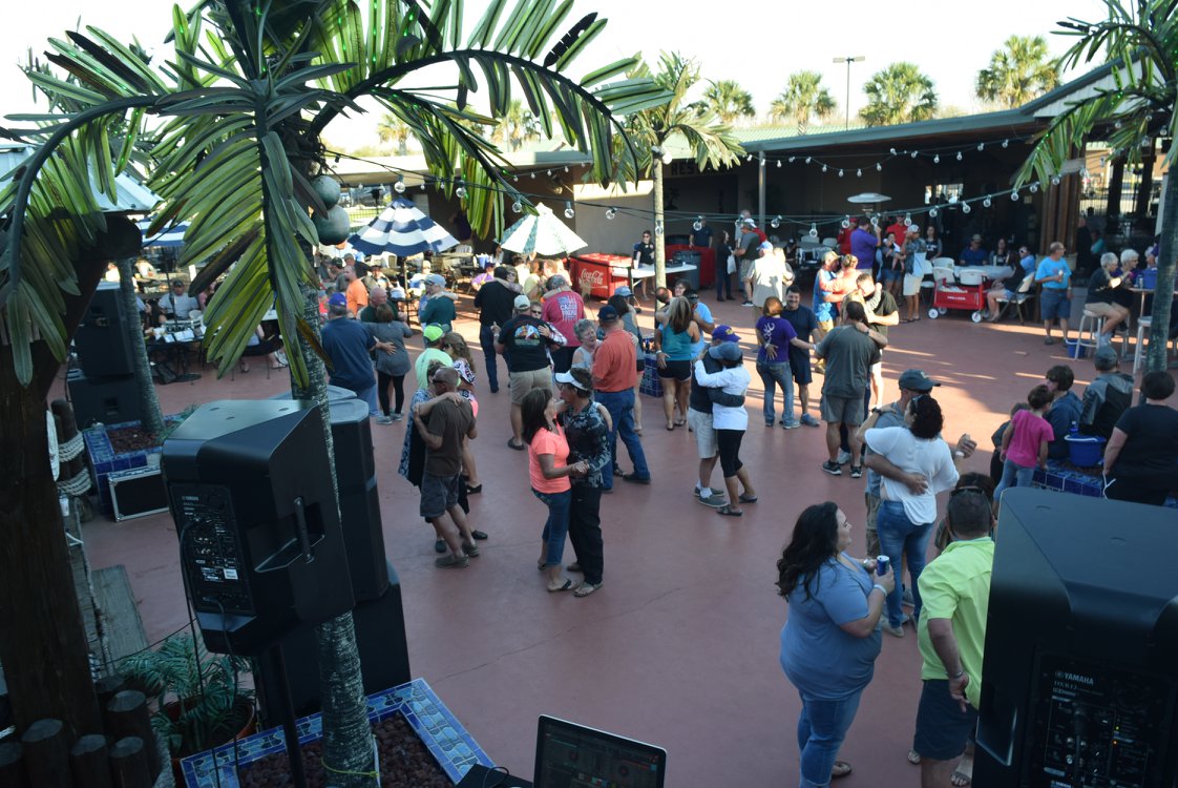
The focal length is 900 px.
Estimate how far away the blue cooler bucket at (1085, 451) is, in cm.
687.9
